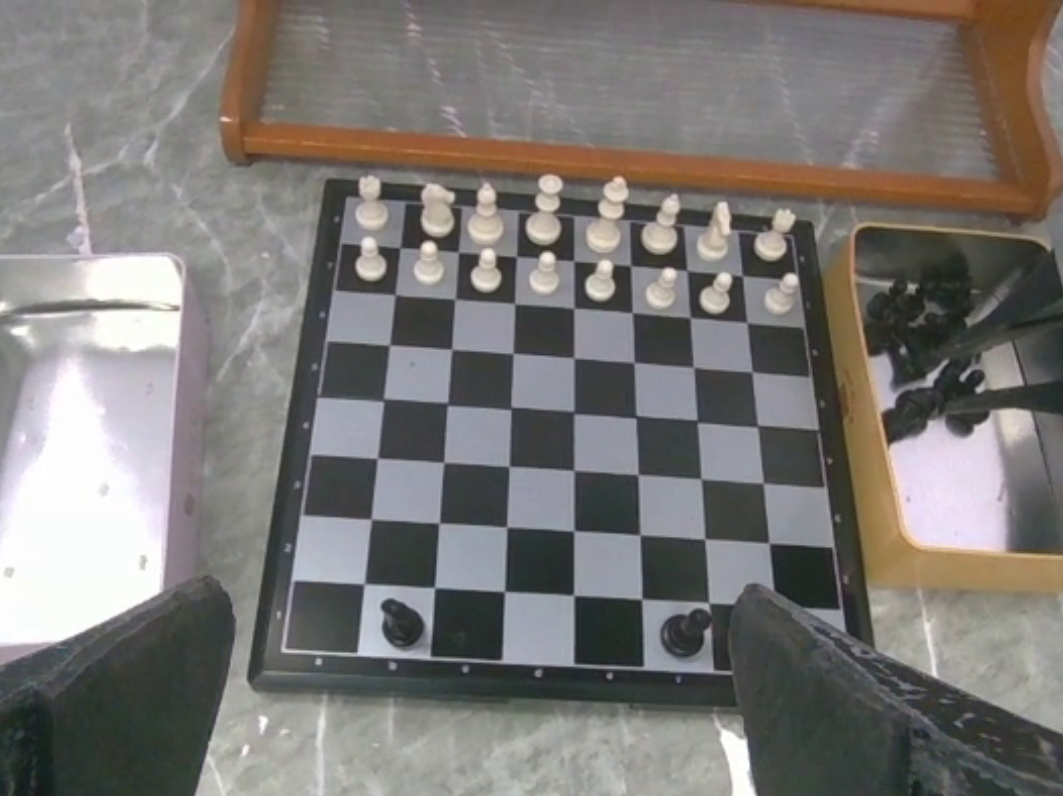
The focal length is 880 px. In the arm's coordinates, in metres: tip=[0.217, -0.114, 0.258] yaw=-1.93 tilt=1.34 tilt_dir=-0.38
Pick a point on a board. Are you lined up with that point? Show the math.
Board: at (566, 455)
Where the gripper would land, going straight down: (439, 784)
Error right in the image ≈ 0.054 m
Error up in the image ≈ 0.154 m
Image right, in the arm's axes = (cos(yaw), sin(yaw)) = (cos(-1.93), sin(-1.93)) = (-0.352, -0.936)
Image up, in the arm's axes = (-sin(yaw), cos(yaw)) = (0.936, -0.352)
Move = error right · image right + error up · image up = 0.054 · (-0.352, -0.936) + 0.154 · (0.936, -0.352) = (0.125, -0.105) m
Target = tip + move = (0.217, -0.114) + (0.125, -0.105) = (0.342, -0.219) m
Distance to move = √(0.125² + (-0.105)²) = 0.163 m
Lined up (within 0.02 m)? 0.163 ≥ 0.02, so no
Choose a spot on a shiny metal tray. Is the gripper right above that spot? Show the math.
Shiny metal tray: at (35, 530)
Where the gripper would land, going straight down: (439, 784)
Error right in the image ≈ -0.194 m
Error up in the image ≈ 0.108 m
Image right, in the arm's axes = (cos(yaw), sin(yaw)) = (cos(-1.93), sin(-1.93)) = (-0.352, -0.936)
Image up, in the arm's axes = (-sin(yaw), cos(yaw)) = (0.936, -0.352)
Move = error right · image right + error up · image up = -0.194 · (-0.352, -0.936) + 0.108 · (0.936, -0.352) = (0.169, 0.144) m
Target = tip + move = (0.217, -0.114) + (0.169, 0.144) = (0.386, 0.030) m
Distance to move = √(0.169² + 0.144²) = 0.222 m
Lined up (within 0.02 m)? 0.222 ≥ 0.02, so no
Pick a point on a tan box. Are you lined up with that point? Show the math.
Tan box: at (995, 514)
Where the gripper would land, going straight down: (439, 784)
Error right in the image ≈ 0.282 m
Error up in the image ≈ 0.141 m
Image right, in the arm's axes = (cos(yaw), sin(yaw)) = (cos(-1.93), sin(-1.93)) = (-0.352, -0.936)
Image up, in the arm's axes = (-sin(yaw), cos(yaw)) = (0.936, -0.352)
Move = error right · image right + error up · image up = 0.282 · (-0.352, -0.936) + 0.141 · (0.936, -0.352) = (0.033, -0.314) m
Target = tip + move = (0.217, -0.114) + (0.033, -0.314) = (0.250, -0.428) m
Distance to move = √(0.033² + (-0.314)²) = 0.316 m
Lined up (within 0.02 m)? 0.316 ≥ 0.02, so no
